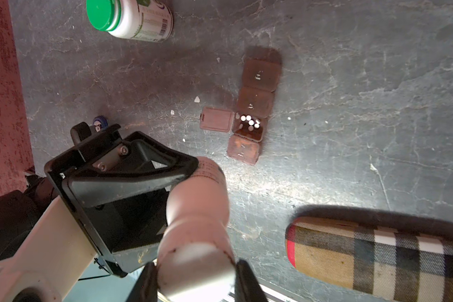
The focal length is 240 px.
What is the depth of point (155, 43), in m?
0.357
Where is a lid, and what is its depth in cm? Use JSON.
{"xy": [100, 3], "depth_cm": 25.2}
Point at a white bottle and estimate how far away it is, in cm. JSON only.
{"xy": [124, 13], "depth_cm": 26.2}
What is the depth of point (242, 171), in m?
0.326
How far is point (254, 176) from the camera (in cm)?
31.9
